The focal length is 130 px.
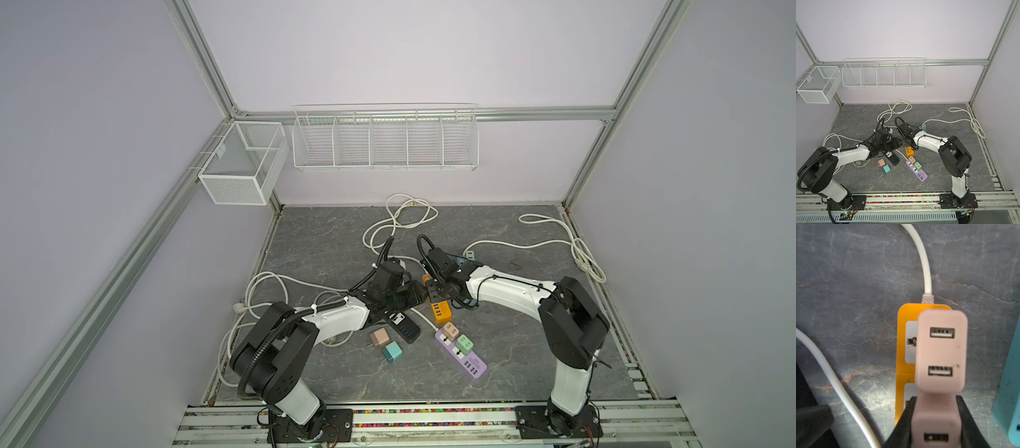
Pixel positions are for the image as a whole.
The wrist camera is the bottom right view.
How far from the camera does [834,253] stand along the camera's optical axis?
156 millimetres

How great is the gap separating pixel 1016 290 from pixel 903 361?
13.9 cm

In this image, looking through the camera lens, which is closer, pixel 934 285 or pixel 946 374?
pixel 946 374

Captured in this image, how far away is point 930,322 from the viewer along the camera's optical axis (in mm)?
61

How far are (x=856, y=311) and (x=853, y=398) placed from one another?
0.295ft

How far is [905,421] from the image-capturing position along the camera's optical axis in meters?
0.07

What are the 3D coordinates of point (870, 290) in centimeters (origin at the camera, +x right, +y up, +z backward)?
(-3.9, 4.7, -14.9)

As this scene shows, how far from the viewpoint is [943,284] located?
13.2cm

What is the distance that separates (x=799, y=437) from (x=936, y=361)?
0.10 meters

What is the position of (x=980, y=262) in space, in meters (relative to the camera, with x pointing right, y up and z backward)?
(0.079, 0.076, -0.123)

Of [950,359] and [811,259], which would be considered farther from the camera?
[811,259]

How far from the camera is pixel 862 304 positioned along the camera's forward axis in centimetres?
15.1

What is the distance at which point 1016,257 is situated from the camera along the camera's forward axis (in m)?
0.12

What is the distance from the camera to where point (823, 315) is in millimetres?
160

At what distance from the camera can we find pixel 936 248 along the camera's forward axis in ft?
0.43

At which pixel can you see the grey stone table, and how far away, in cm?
[831,282], 15.7 cm

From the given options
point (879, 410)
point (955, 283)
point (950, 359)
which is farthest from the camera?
point (879, 410)
